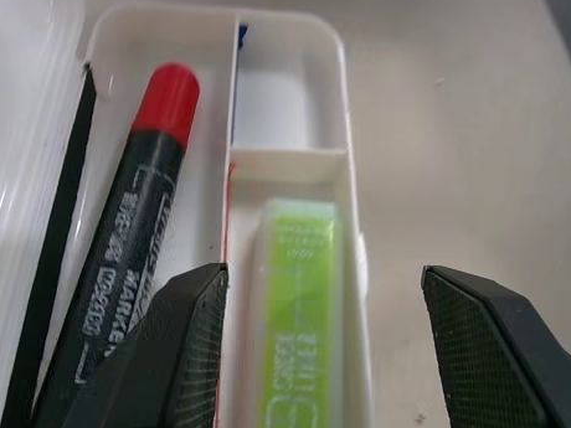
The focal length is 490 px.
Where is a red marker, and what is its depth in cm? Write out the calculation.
Pixel: (128, 266)
Opposite edges: (86, 261), (150, 283)
Apparent size = √((150 - 86)² + (283 - 261)²) = 68 px
Real size ≈ 1.7 cm
Depth = focal length · real size / apparent size = 490 · 1.7 / 68 = 12.2 cm
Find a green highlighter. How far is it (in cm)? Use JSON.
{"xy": [298, 366], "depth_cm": 11.6}
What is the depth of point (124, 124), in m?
0.16
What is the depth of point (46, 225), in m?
0.13
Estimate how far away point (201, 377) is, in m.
0.08
